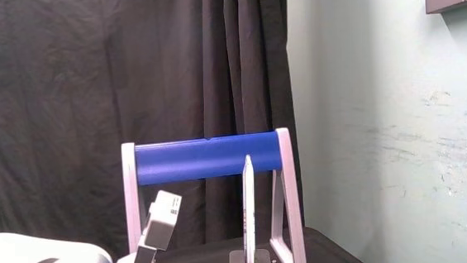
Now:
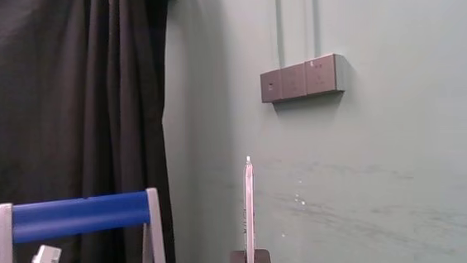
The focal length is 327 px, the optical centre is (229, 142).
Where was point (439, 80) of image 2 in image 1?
out of view
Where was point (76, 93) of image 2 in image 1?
[193, 33]
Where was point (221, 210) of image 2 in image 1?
[356, 159]
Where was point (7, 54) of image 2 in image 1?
out of view
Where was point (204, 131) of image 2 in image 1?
[335, 66]
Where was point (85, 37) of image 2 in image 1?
out of view
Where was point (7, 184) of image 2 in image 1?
[137, 129]
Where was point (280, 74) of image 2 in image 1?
out of view
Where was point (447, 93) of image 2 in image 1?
out of view
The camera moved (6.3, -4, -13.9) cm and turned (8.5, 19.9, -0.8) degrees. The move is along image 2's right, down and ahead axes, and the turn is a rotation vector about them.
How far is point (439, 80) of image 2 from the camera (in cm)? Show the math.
Match in image 1: out of view, so can't triangulate
Depth ≈ 61.0 cm
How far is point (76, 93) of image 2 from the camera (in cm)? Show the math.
Match in image 1: (193, 33)
Lens distortion: small
With the camera's turn undone = (193, 33) rotated by (-8.5, -19.9, 0.8) degrees = (74, 75)
Parallax in y = 75 - 93 = -18 px
Pixels from centre = 75 - 142 = -67 px
Depth = (focal length × move down - pixels from centre × move ahead) / parallax = (327 × (-4) - (-67) × (-13.9)) / (-18) = (-1308 - 931.3) / (-18) = -2239.3 / (-18) = 124.4 cm
